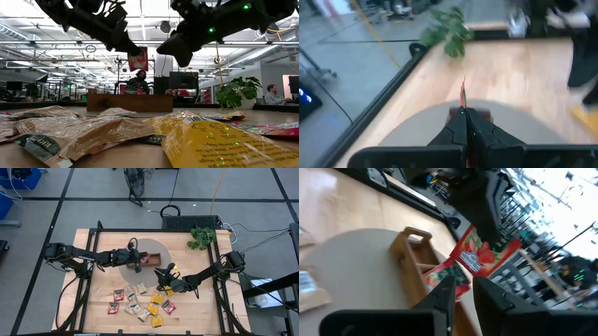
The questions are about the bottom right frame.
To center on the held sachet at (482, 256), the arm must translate right.
